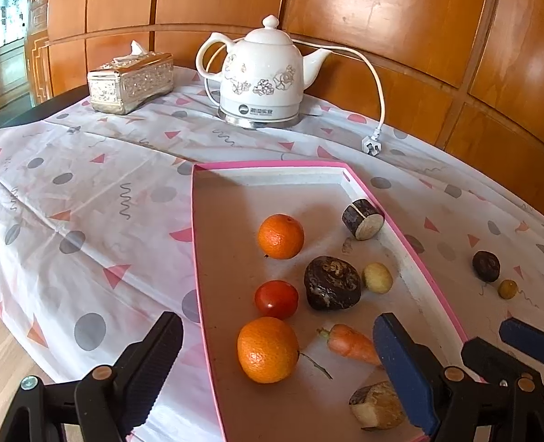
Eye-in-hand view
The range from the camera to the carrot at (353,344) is 7 inches.
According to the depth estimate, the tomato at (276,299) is 7 inches from the camera.
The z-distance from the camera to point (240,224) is 10 inches.
